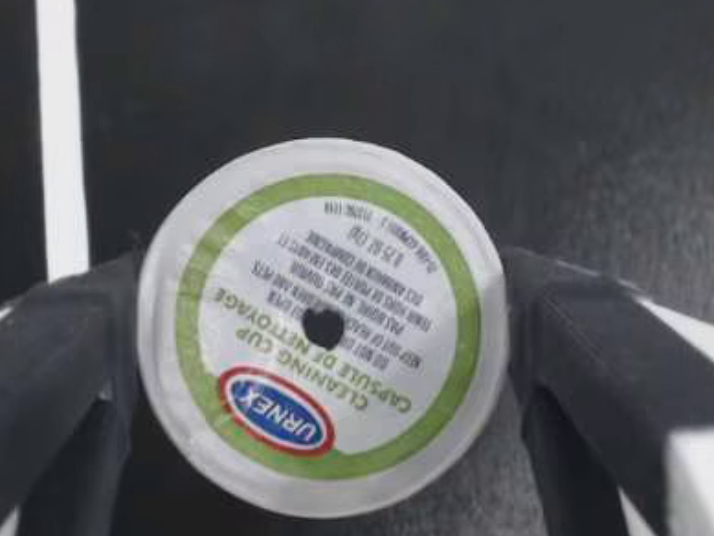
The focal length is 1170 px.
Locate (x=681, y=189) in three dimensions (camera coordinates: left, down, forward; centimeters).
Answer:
(-7.3, -1.8, 26.3)

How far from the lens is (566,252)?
25.8cm

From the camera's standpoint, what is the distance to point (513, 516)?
24.3cm

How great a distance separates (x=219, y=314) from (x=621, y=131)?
165 millimetres

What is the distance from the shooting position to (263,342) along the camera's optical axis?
0.405ft

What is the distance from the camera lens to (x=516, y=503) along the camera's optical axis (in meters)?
0.243

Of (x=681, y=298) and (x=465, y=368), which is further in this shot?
(x=681, y=298)

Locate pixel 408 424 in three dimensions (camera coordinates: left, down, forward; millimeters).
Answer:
(-5, 16, 123)

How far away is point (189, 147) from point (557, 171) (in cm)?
8.3

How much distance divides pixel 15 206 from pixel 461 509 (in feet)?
0.383

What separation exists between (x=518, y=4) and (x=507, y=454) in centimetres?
10.5

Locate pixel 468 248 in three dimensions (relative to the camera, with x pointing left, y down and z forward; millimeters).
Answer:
(-12, -2, 124)

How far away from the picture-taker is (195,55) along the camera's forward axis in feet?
0.885

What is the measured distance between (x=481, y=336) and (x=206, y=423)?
3.0 centimetres

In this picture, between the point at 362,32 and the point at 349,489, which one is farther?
the point at 362,32

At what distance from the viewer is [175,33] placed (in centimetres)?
27.1

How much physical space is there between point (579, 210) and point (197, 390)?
0.154 m

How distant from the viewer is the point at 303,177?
0.409 feet

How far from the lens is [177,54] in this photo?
270 mm

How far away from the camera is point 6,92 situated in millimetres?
266
